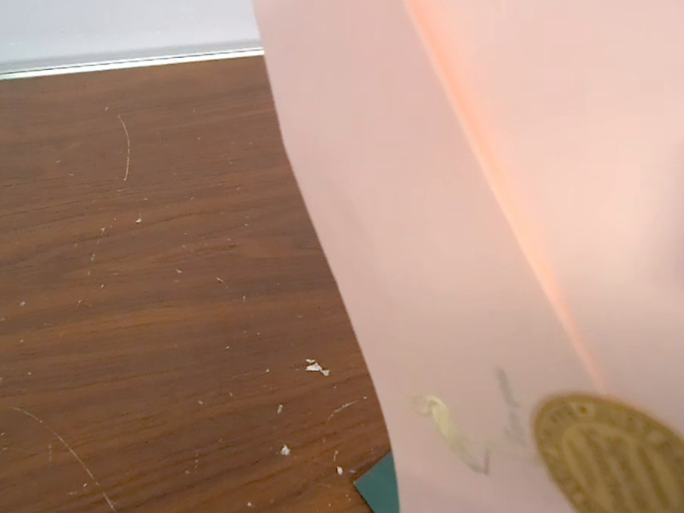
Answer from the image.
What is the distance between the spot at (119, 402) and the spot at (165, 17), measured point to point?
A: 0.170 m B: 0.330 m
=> B
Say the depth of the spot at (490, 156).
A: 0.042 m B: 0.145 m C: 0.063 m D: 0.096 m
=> C
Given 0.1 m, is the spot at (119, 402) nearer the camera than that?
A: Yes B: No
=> B
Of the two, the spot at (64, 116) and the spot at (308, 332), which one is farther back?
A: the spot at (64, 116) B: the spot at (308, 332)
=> A
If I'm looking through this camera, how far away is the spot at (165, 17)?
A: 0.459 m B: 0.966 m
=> A
